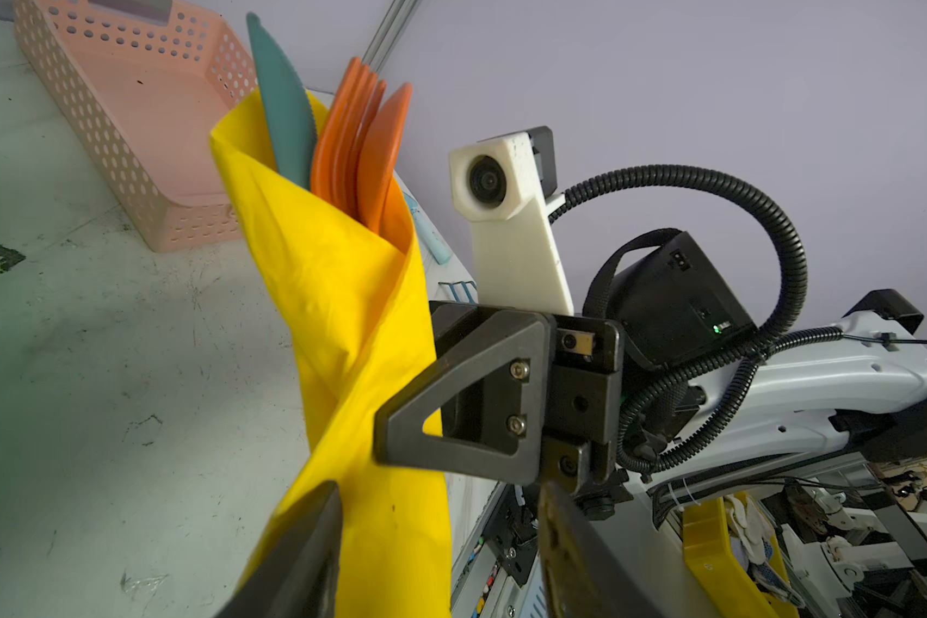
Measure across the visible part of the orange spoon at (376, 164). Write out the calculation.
Actual size ≈ 3.6 cm
Endpoints: (363, 223), (392, 94)
Size in pixels = √((392 − 363)² + (223 − 94)²) = 132 px
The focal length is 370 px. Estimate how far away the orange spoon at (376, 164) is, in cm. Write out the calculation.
Depth = focal length × actual size / size in pixels = 370 × 3.6 / 132 = 10.1 cm
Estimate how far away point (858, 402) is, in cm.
26.1
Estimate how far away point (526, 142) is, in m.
0.152
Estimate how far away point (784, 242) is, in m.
0.151
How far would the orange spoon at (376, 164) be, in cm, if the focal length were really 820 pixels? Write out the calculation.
Depth = focal length × actual size / size in pixels = 820 × 3.6 / 132 = 22.4 cm
